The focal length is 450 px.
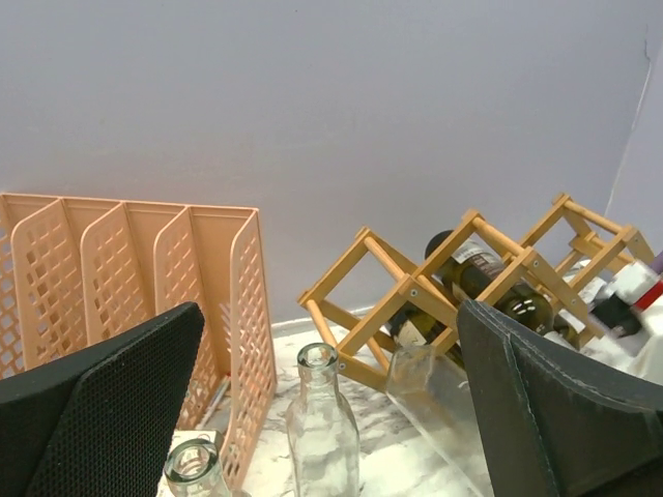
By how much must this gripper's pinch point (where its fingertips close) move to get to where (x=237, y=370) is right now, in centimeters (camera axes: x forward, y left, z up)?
(33.3, 9.9, -11.0)

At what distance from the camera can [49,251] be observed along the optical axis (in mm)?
530

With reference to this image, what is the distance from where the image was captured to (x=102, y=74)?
1.731 feet

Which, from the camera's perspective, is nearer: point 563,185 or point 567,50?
point 567,50

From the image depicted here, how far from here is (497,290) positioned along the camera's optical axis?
1.624 feet

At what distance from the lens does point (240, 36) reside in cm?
54.6

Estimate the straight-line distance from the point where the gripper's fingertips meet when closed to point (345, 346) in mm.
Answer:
318

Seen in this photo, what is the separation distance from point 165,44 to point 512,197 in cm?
59.0

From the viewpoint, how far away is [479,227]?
1.840 ft

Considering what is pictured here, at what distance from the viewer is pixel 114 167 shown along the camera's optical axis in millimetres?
577

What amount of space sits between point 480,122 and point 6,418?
2.363 ft

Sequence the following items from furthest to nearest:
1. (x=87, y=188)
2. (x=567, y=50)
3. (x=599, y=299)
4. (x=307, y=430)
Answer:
(x=567, y=50), (x=87, y=188), (x=307, y=430), (x=599, y=299)

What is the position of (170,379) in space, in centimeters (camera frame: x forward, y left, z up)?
(12.4, 4.4, -3.6)

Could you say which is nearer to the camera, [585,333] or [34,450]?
[34,450]

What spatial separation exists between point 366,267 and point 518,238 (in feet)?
1.008

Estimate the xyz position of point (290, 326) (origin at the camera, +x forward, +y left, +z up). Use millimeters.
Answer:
(743, 67, -129)

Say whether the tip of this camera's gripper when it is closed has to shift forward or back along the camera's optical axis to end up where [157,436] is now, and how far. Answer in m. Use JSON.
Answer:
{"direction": "back", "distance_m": 0.033}

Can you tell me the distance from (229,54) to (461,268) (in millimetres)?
394

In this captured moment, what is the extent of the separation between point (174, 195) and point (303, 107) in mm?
210

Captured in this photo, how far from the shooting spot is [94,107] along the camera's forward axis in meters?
0.541

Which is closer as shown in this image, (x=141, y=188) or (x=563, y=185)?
(x=141, y=188)

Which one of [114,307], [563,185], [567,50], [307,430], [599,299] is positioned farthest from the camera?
[563,185]

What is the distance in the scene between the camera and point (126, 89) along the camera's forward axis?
21.29 inches

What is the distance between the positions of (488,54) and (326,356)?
534 millimetres

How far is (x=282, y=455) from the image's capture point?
542 millimetres

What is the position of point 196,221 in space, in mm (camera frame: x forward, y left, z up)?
(526, 156, 31)

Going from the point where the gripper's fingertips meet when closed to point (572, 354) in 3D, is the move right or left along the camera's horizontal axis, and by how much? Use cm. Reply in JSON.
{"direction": "right", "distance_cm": 5.2}
